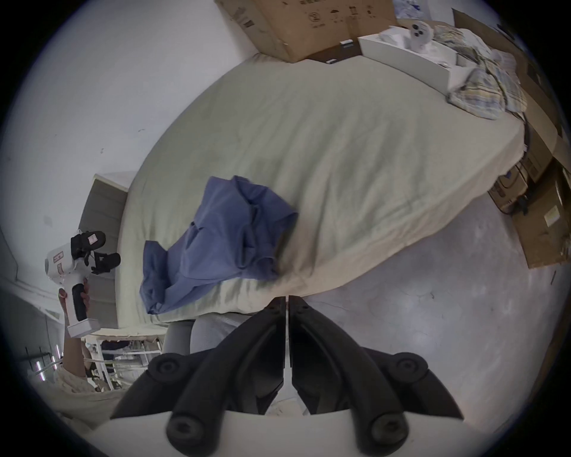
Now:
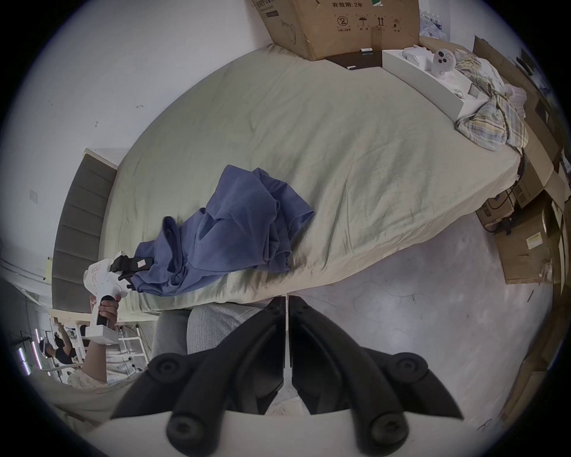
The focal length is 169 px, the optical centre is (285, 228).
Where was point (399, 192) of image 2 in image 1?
[391, 178]
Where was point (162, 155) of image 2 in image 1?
[164, 174]
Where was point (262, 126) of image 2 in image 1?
[247, 135]
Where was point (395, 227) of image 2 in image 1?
[389, 219]
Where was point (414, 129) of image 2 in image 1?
[402, 109]
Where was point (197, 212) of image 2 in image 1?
[190, 225]
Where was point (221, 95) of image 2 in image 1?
[213, 111]
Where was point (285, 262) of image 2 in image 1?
[270, 269]
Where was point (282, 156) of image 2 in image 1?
[266, 161]
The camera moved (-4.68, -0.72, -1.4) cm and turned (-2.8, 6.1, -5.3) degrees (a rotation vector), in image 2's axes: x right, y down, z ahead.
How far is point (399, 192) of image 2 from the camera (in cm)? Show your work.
Match in image 1: (391, 178)
Lens distortion: too large to triangulate
Depth: about 20.9 cm
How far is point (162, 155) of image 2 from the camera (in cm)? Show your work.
Match in image 1: (164, 174)
Lens distortion: too large to triangulate
Depth: about 47.3 cm
